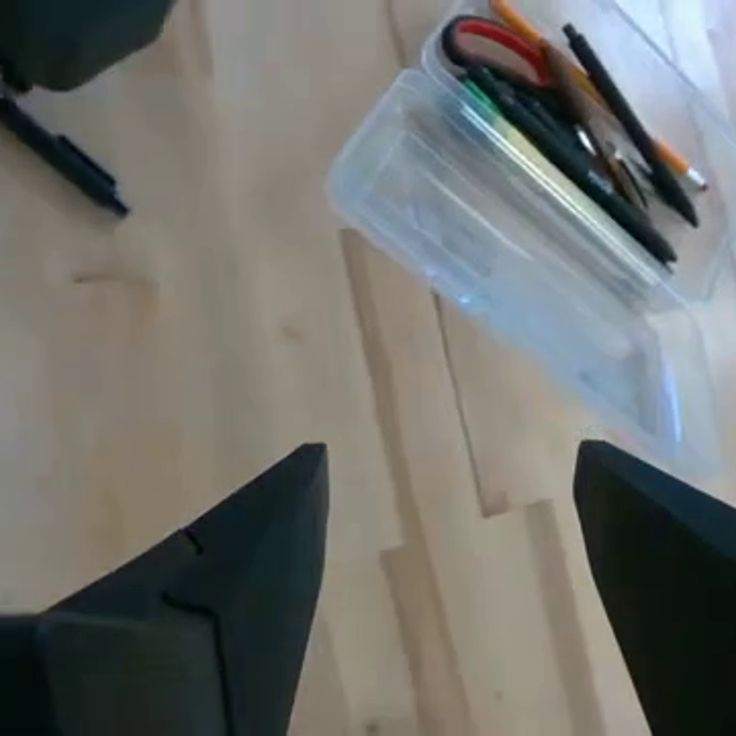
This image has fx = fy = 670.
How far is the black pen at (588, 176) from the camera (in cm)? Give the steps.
Real size ~ 16.9 cm
Edges: (468, 67), (676, 257)
Size in pixels = sqrt((676 - 468)**2 + (257 - 67)**2) = 282 px
Distance = focal length * real size / size in pixels = 670 * 16.9 / 282 = 40.2 cm
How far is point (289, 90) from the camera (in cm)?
33.1
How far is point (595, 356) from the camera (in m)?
0.384
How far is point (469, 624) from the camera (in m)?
0.327
